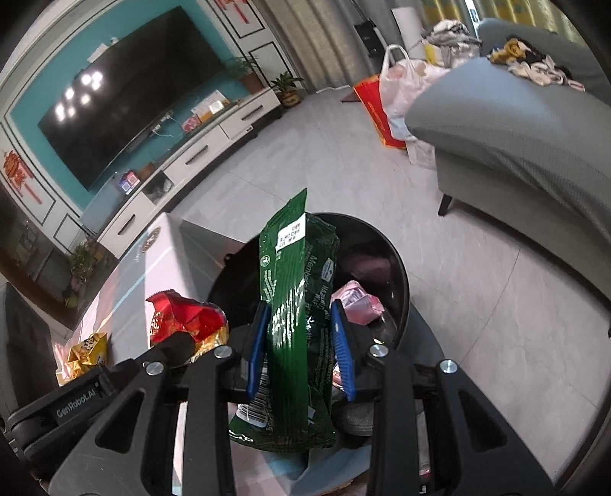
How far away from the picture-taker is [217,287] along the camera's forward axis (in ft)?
0.91

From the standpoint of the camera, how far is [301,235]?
4.75 inches

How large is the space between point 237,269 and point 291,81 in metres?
2.56

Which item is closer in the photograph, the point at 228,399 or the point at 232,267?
the point at 228,399

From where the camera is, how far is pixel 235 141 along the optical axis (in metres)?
1.89

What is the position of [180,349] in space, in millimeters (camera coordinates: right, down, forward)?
(-76, 64, 123)

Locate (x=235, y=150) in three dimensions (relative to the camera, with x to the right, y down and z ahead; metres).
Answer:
(-0.613, -0.892, 1.957)

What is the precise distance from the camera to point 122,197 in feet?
5.11

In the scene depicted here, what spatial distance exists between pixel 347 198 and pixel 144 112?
1.95 metres

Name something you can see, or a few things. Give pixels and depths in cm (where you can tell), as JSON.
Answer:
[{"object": "gold wrapper", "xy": [85, 351]}, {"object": "grey sofa", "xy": [515, 132]}, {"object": "TV cabinet", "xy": [190, 160], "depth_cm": 173.0}, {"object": "green snack bag", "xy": [297, 290], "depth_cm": 10.5}, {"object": "red wrapper", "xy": [184, 316], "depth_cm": 14.1}]

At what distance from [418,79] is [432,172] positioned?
0.39m

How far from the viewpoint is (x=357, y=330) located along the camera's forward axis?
0.305 ft

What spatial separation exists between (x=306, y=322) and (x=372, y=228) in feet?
0.52

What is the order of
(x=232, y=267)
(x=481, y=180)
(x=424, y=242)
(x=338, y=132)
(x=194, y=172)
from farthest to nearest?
(x=194, y=172) → (x=338, y=132) → (x=424, y=242) → (x=481, y=180) → (x=232, y=267)

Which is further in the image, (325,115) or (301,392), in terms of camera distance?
(325,115)

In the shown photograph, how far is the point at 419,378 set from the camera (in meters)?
0.07

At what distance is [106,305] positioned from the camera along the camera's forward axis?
1.480 feet

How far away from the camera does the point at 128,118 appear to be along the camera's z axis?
140.3 centimetres
